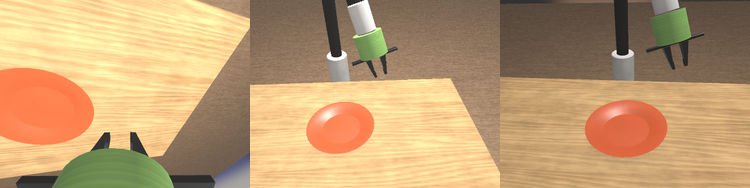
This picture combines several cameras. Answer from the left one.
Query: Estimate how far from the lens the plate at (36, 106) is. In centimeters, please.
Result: 24.4 centimeters
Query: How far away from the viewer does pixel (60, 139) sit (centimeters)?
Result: 29.6 centimeters
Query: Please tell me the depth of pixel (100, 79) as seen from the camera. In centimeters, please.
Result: 24.5 centimeters
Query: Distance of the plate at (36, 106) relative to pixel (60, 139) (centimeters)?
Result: 10.2 centimeters
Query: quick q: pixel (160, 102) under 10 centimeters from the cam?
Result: No
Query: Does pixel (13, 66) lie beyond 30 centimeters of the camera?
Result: No
